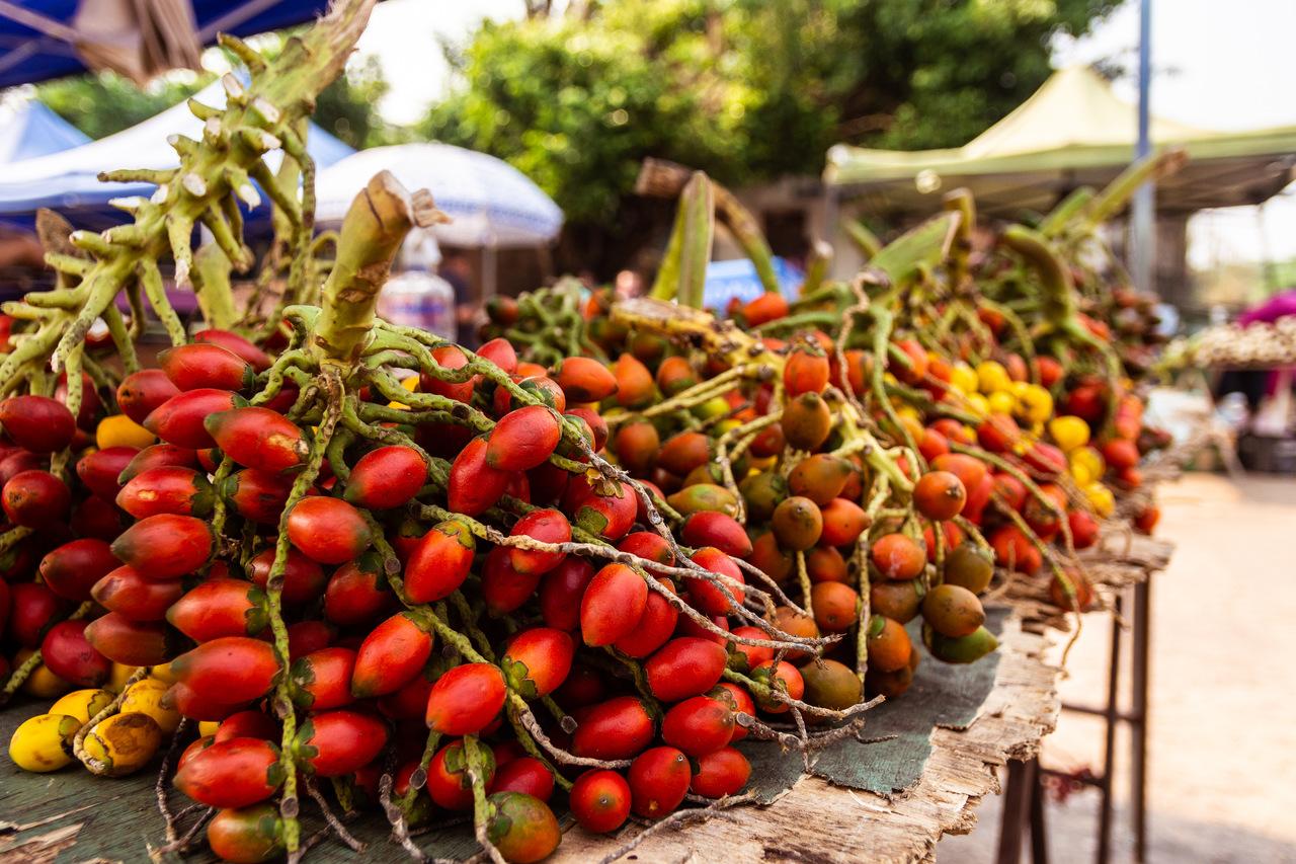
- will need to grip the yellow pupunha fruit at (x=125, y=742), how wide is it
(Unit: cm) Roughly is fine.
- 4 cm
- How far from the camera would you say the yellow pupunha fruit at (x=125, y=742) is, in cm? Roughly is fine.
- 52 cm
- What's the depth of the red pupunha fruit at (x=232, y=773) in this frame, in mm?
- 483 mm
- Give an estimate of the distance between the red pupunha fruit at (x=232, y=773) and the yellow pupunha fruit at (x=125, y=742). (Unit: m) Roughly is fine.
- 0.08 m
